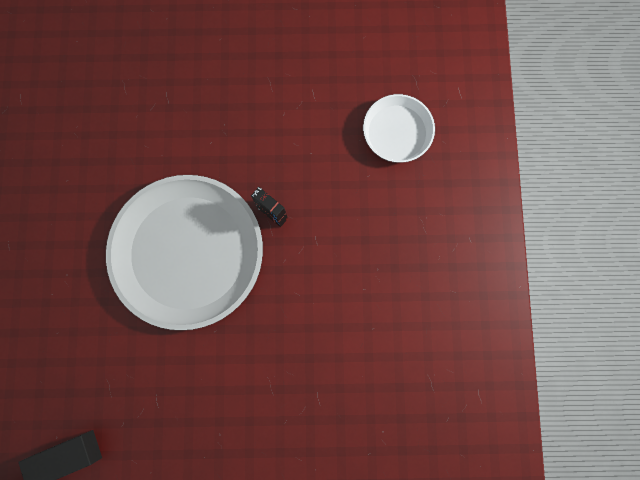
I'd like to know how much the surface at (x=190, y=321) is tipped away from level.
43°
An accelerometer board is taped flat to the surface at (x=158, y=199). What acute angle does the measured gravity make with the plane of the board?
58°
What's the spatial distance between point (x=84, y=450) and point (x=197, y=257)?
20.3 centimetres
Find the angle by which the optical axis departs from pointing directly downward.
9°
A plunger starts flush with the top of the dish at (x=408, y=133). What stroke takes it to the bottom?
1.3 centimetres
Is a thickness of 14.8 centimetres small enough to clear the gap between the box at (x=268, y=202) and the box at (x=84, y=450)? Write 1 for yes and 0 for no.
1
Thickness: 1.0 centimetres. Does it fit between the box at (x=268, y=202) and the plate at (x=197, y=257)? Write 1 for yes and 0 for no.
0
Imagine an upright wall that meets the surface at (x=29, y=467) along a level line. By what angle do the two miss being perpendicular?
0°
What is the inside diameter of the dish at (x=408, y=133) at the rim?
7.0 centimetres
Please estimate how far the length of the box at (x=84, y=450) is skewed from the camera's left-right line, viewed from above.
23°
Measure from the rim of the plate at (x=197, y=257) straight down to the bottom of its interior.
1.3 centimetres
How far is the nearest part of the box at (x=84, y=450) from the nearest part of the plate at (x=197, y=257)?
11.5 centimetres
